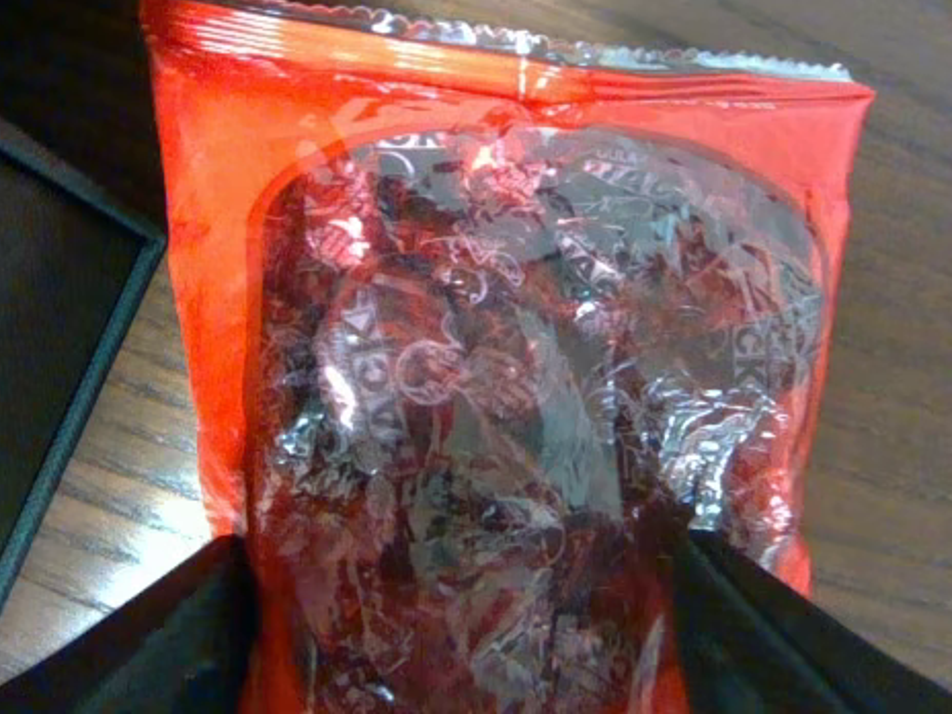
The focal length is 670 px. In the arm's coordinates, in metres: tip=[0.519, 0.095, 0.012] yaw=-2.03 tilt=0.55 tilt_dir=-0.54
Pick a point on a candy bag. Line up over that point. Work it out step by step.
Candy bag: pixel (507, 220)
Going straight down, the gripper lands at: (452, 585)
Error right in the image ≈ 0.006 m
Error up in the image ≈ 0.049 m
Image right, in the arm's axes = (cos(yaw), sin(yaw)) = (cos(-2.03), sin(-2.03)) = (-0.443, -0.896)
Image up, in the arm's axes = (-sin(yaw), cos(yaw)) = (0.896, -0.443)
Move = error right × image right + error up × image up = 0.006 × (-0.443, -0.896) + 0.049 × (0.896, -0.443) = (0.041, -0.027) m
New position = tip + move = (0.519, 0.095) + (0.041, -0.027) = (0.560, 0.068) m
Distance to move = √(0.041² + (-0.027)²) = 0.049 m
Lined up before moving (within 0.02 m)? 0.049 ≥ 0.02, so no
